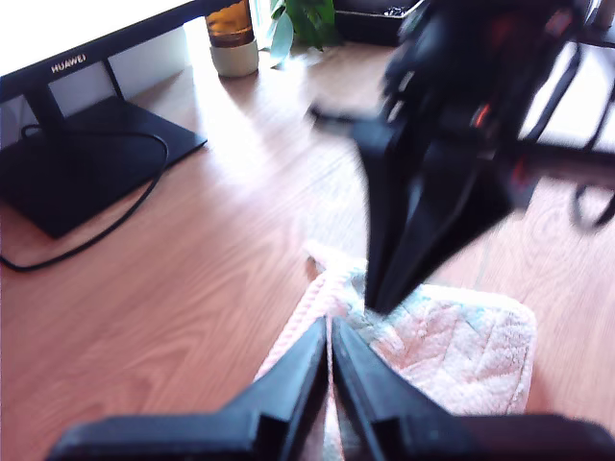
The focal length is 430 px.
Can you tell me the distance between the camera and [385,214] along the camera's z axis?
199 mm

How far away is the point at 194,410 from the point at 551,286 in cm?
25.7

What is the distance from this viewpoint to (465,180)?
17.1cm

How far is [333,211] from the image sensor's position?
0.386m

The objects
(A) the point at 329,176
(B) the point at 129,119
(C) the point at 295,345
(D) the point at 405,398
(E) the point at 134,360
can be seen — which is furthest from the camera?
(B) the point at 129,119

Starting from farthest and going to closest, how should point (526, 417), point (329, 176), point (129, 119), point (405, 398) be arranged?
point (129, 119)
point (329, 176)
point (405, 398)
point (526, 417)

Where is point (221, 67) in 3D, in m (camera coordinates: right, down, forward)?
(-0.123, -0.223, 0.578)

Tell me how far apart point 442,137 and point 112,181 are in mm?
346

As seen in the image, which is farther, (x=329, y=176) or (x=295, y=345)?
(x=329, y=176)

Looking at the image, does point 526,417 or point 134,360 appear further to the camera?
point 134,360

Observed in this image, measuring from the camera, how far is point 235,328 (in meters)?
0.304

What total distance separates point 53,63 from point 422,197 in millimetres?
335

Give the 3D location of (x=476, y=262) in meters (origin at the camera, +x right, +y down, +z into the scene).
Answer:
(0.124, 0.021, 0.335)

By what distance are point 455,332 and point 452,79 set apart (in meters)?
0.148

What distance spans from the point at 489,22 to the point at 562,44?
0.038m

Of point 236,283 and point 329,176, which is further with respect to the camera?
point 329,176

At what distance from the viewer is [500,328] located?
25.8 cm

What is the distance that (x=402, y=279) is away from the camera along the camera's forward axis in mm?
193

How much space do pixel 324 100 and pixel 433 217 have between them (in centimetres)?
38.3

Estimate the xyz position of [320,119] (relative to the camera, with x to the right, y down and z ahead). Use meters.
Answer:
(0.004, -0.068, 0.253)

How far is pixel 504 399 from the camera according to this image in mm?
233

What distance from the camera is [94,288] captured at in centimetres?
33.7

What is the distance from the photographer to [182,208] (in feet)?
1.315
